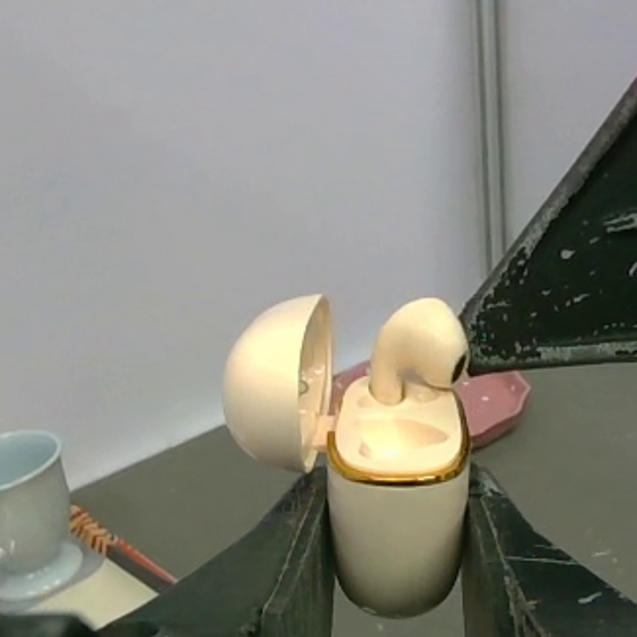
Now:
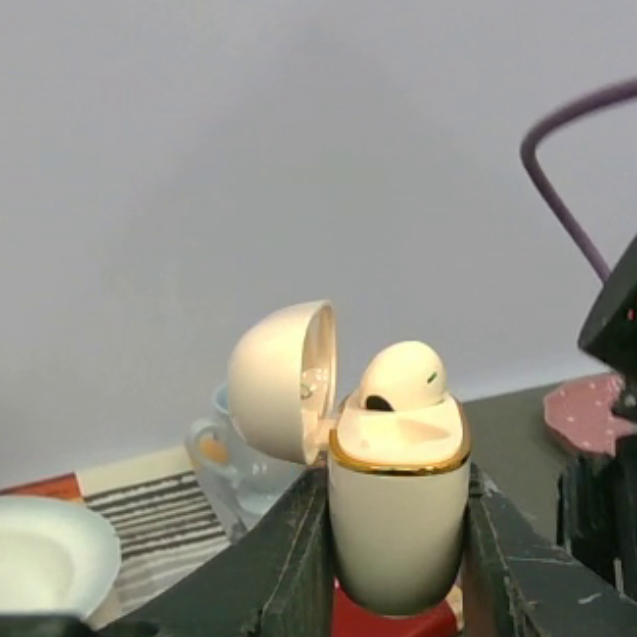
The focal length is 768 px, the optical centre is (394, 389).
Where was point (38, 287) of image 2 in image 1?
out of view
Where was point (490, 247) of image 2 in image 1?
[235, 253]
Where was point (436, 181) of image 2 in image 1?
[158, 191]
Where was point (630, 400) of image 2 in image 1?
hidden
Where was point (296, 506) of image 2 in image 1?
on the gripper
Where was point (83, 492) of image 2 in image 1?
out of view
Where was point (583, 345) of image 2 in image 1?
moved
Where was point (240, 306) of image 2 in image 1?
out of view
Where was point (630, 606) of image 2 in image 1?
on the gripper
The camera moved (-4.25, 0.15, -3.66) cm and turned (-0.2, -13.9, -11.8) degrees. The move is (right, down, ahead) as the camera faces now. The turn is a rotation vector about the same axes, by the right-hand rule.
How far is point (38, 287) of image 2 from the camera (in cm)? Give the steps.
In image 1: out of view, so can't triangulate
Estimated depth ≈ 62.8 cm
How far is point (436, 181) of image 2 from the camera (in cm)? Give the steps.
In image 1: (158, 191)
Lens distortion: small
With the camera's turn undone = (158, 191) rotated by (0.2, 13.9, 11.8) degrees = (393, 172)
Disparity in x = 393 − 436 = -43 px
Pixels from centre = 393 − 394 = -1 px
Depth = (focal length × move right − pixels from centre × move ahead) ÷ disparity = (768 × (-4.25) − (-1) × (-3.66)) ÷ (-43) = (-3264 − 3.66) ÷ (-43) = -3267.66 ÷ (-43) = 76.0 cm
